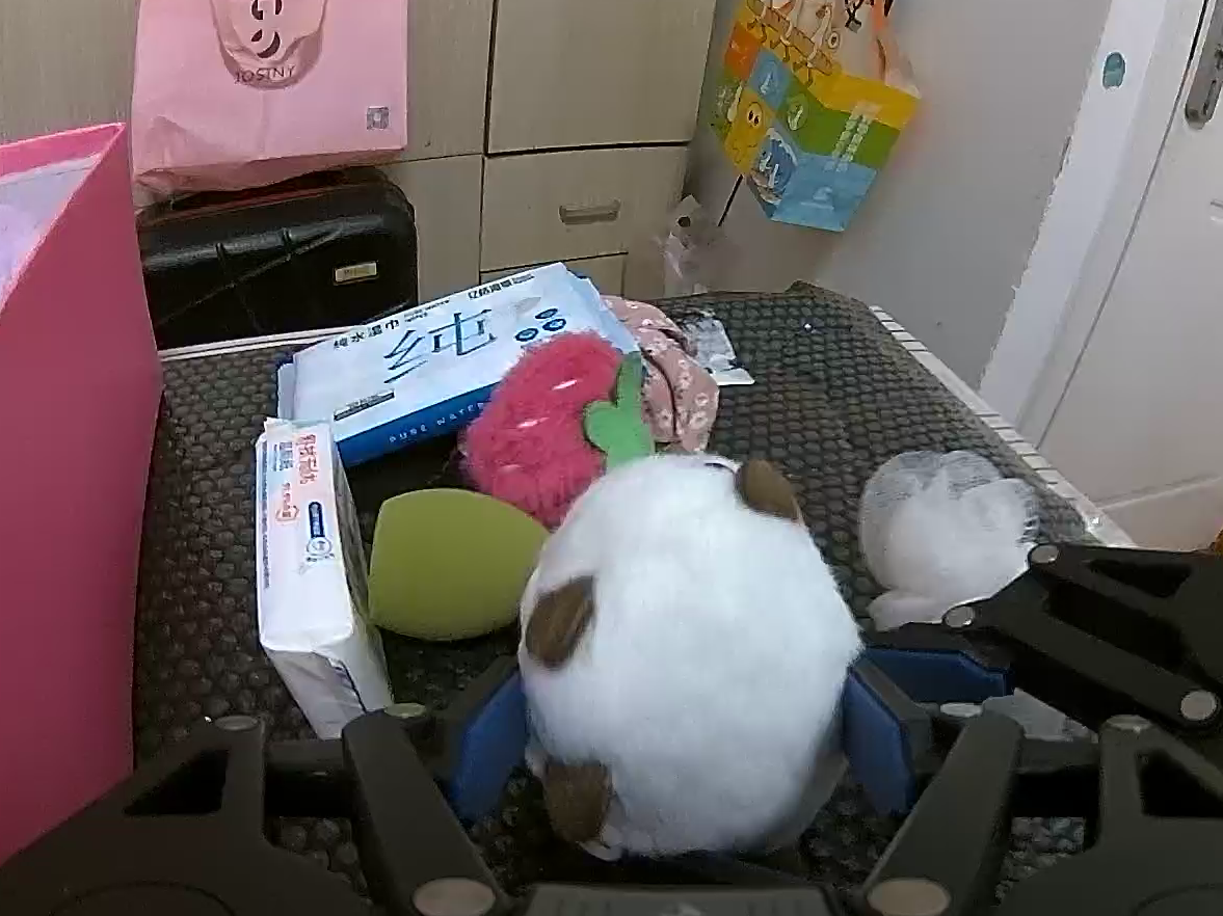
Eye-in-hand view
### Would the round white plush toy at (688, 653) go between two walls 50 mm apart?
no

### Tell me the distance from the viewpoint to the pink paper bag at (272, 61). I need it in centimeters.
around 66 cm

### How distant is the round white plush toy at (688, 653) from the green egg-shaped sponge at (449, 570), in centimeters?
around 8 cm

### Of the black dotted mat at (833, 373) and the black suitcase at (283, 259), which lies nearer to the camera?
the black dotted mat

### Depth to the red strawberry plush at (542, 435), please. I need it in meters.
around 0.21 m

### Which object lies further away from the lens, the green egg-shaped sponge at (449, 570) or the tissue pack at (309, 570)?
the green egg-shaped sponge

